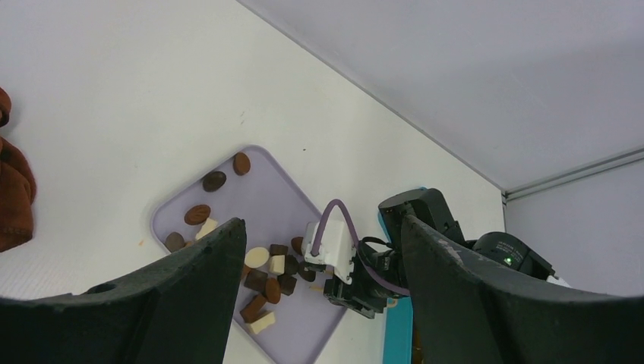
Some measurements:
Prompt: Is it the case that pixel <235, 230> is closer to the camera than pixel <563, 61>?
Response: yes

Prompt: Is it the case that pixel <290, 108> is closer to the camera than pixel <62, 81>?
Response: no

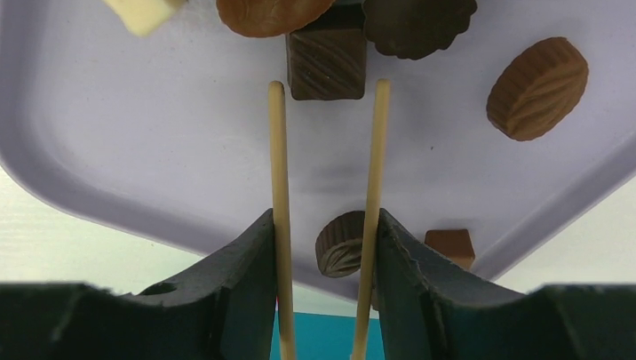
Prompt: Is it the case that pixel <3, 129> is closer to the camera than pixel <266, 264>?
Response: no

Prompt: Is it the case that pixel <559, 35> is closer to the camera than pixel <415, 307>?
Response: no

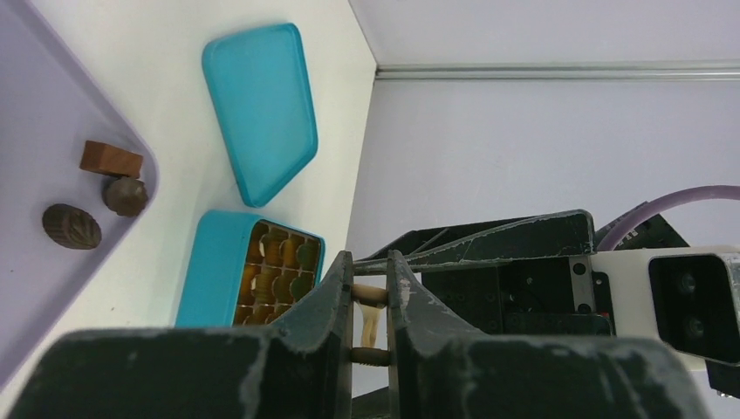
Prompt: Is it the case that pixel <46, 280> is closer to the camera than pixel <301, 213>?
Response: yes

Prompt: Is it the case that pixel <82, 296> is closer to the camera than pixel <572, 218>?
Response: no

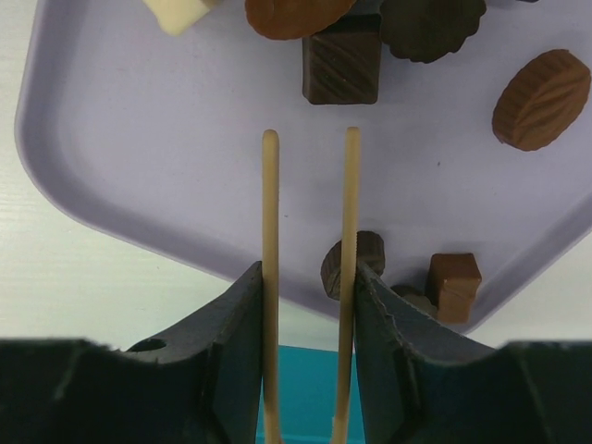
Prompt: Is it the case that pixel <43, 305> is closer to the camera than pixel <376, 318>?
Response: no

